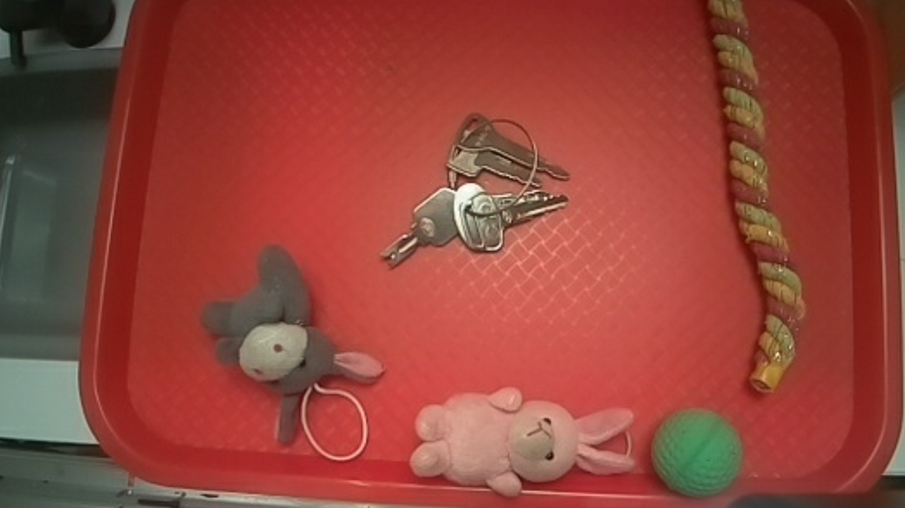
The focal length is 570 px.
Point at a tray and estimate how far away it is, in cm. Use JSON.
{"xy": [147, 415], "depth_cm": 29.8}
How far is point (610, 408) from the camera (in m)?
0.278
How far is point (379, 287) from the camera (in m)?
0.301
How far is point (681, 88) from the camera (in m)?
0.308
